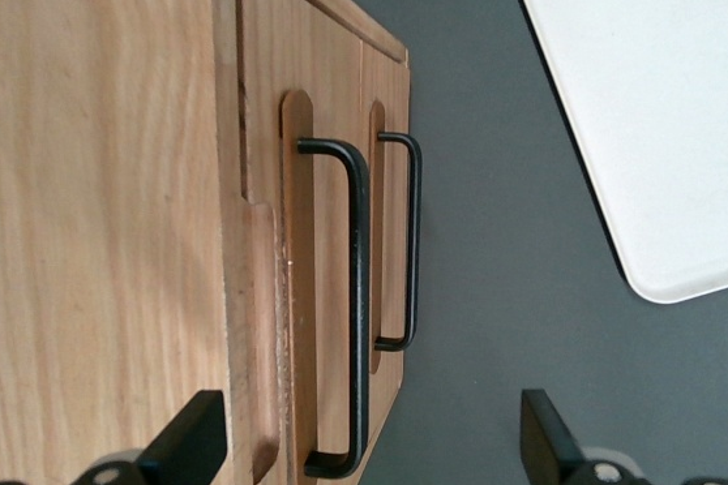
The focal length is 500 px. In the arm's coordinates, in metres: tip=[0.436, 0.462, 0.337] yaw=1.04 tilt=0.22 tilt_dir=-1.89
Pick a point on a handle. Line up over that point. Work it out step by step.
Handle: at (390, 344)
Where the gripper would land: (468, 219)
Offset right in the image ≈ -0.049 m
Offset up in the image ≈ -0.080 m
Image right, in the arm's axes = (cos(yaw), sin(yaw)) = (cos(1.04), sin(1.04)) = (0.506, 0.862)
Image up, in the arm's axes = (-sin(yaw), cos(yaw)) = (-0.862, 0.506)
Move = offset right × image right + offset up × image up = -0.049 × (0.506, 0.862) + (-0.080) × (-0.862, 0.506) = (0.044, -0.083) m
Target = tip + move = (0.436, 0.462) + (0.044, -0.083) = (0.480, 0.379) m
Distance to move = √(0.044² + (-0.083)²) = 0.094 m
Already lined up (within 0.02 m)? 0.094 ≥ 0.02, so no
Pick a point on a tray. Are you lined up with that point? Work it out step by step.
Tray: at (669, 17)
Where the gripper would land: (468, 219)
Offset right in the image ≈ 0.170 m
Offset up in the image ≈ 0.177 m
Image right, in the arm's axes = (cos(yaw), sin(yaw)) = (cos(1.04), sin(1.04)) = (0.506, 0.862)
Image up, in the arm's axes = (-sin(yaw), cos(yaw)) = (-0.862, 0.506)
Move = offset right × image right + offset up × image up = 0.170 × (0.506, 0.862) + 0.177 × (-0.862, 0.506) = (-0.067, 0.236) m
Target = tip + move = (0.436, 0.462) + (-0.067, 0.236) = (0.369, 0.698) m
Distance to move = √((-0.067)² + 0.236²) = 0.245 m
Lined up (within 0.02 m)? 0.245 ≥ 0.02, so no
